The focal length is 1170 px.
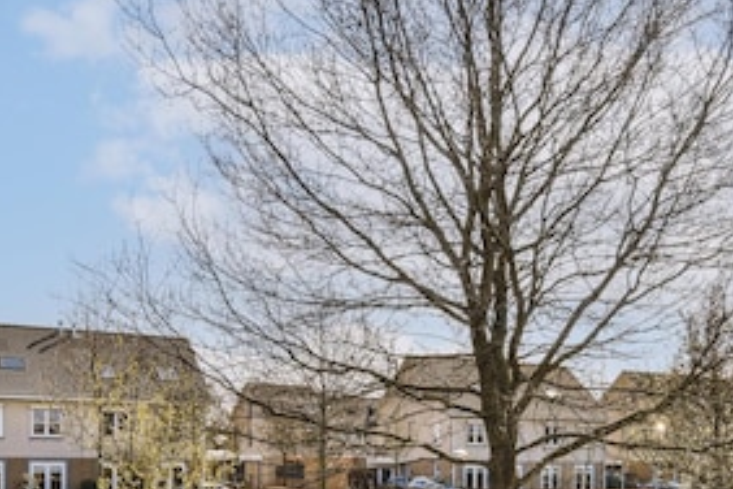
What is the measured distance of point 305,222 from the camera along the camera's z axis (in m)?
7.79

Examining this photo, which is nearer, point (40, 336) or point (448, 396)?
point (448, 396)

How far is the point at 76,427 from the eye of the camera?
2737 cm

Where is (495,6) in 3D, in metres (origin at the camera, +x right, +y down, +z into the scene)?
(0.81, -1.49, 7.37)

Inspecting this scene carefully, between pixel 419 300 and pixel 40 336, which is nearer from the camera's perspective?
pixel 419 300

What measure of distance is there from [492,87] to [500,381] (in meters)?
1.95

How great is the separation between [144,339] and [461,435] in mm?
3714

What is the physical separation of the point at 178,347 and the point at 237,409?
598 millimetres

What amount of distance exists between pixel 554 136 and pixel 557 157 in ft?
0.46

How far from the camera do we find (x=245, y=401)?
7956mm

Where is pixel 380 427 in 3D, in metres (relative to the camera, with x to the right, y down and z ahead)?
(0.10, 1.30, 8.25)

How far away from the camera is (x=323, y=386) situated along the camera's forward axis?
7.90m

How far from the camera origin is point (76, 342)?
31337mm

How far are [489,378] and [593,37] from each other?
2.33 metres

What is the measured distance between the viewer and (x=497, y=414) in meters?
7.72

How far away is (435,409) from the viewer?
795 centimetres

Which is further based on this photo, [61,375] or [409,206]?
[61,375]

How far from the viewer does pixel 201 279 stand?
310 inches

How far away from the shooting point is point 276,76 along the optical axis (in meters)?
7.69

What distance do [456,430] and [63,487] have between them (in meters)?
32.2

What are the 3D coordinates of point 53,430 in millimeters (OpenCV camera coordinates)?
(-10549, 6307, 40121)
